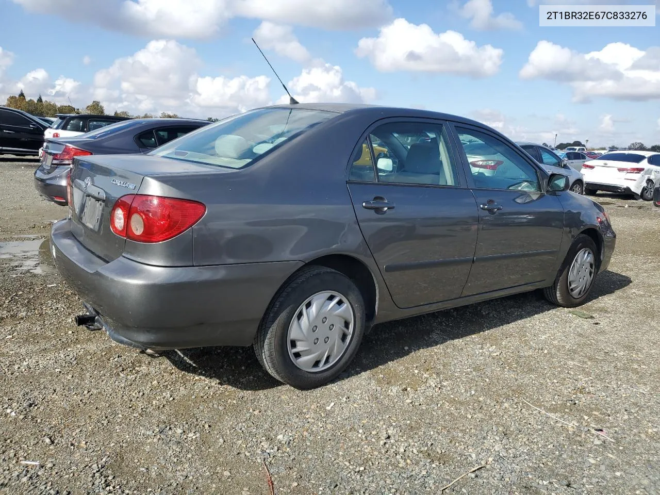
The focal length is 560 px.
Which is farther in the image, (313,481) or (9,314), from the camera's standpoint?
(9,314)

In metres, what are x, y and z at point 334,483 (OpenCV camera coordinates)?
(0.02, 1.02, 2.40)

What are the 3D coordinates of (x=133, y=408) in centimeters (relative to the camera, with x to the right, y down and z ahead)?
(-102, 83, 289)

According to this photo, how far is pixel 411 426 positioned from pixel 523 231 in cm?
200

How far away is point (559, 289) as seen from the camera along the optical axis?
486 cm

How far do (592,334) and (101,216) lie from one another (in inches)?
144

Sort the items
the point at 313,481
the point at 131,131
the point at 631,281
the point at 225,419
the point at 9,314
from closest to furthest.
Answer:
the point at 313,481
the point at 225,419
the point at 9,314
the point at 631,281
the point at 131,131

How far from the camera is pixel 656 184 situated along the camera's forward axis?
16312 millimetres

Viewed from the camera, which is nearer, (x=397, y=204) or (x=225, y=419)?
(x=225, y=419)

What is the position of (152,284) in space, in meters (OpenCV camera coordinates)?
(-0.81, 0.17, 2.55)

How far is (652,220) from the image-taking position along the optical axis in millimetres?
11422

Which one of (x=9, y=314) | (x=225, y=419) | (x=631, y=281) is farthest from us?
(x=631, y=281)

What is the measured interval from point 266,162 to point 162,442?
4.85ft

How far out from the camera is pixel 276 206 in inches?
112

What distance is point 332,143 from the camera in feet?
10.6

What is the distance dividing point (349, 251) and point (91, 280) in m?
1.36

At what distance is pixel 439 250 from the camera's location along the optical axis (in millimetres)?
3633

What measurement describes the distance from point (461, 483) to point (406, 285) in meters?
1.35

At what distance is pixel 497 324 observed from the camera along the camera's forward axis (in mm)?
4492

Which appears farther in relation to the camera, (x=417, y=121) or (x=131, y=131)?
(x=131, y=131)

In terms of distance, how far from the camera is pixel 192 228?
2594 mm

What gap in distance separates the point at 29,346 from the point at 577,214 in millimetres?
4299

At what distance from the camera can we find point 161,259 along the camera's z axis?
2574mm
